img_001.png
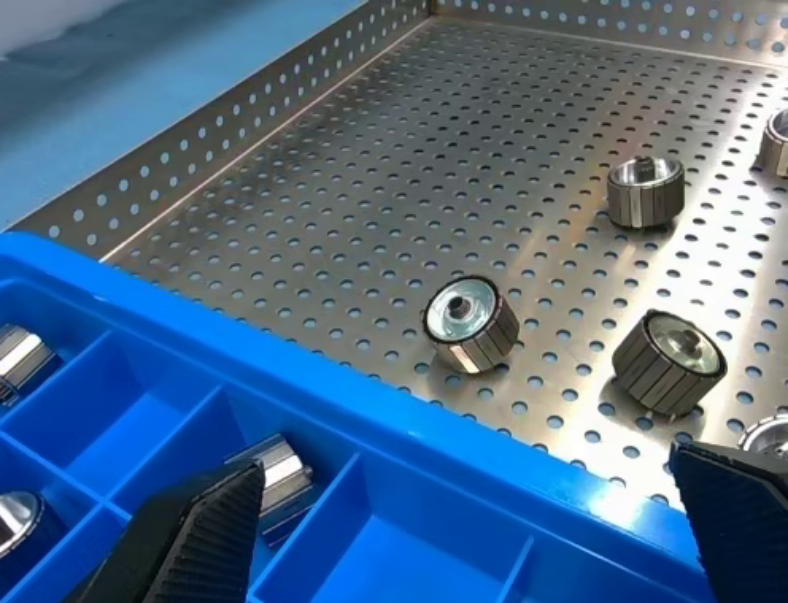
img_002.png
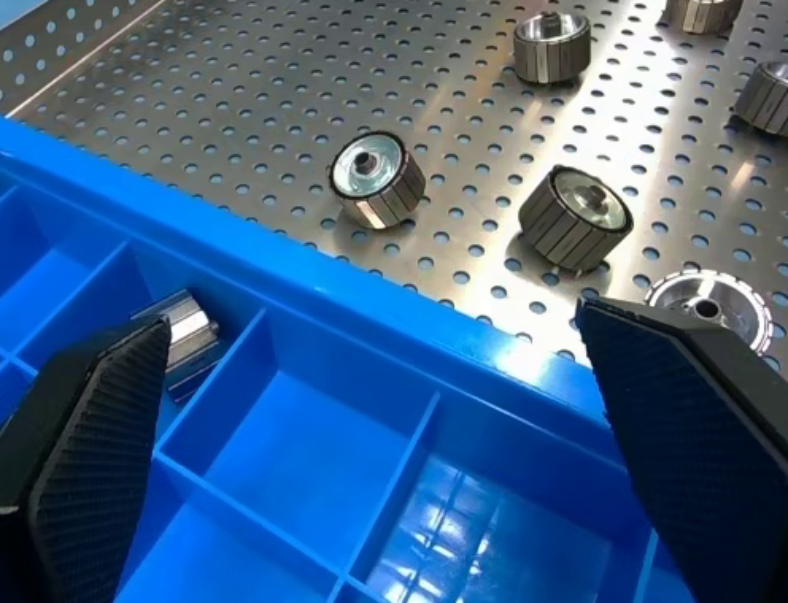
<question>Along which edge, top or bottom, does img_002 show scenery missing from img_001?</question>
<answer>Bottom</answer>
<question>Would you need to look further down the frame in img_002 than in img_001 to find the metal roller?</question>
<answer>No</answer>
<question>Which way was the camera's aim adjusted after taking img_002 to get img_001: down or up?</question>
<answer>Up</answer>
